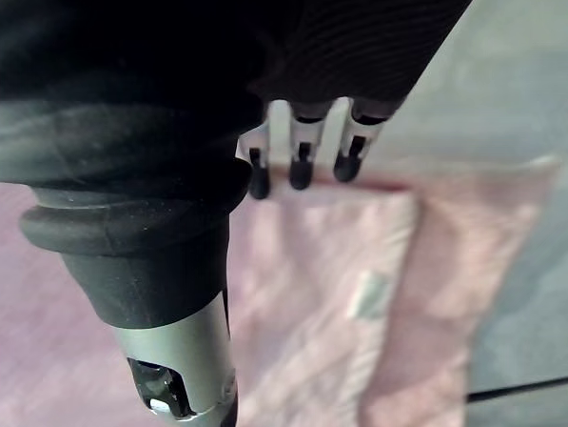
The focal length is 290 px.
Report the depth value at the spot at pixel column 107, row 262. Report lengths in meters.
0.059 meters
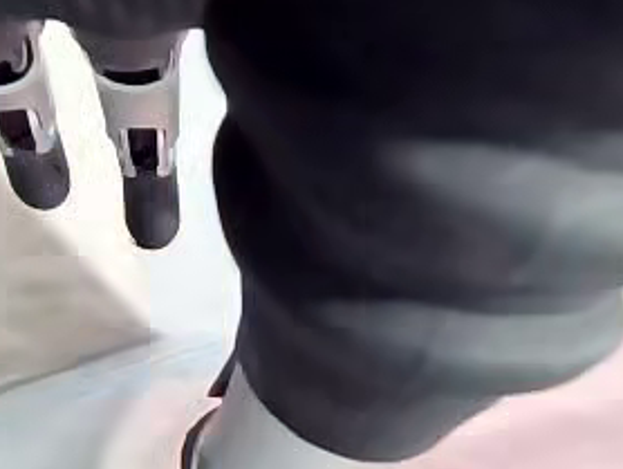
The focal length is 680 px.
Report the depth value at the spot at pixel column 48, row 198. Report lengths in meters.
0.152 meters
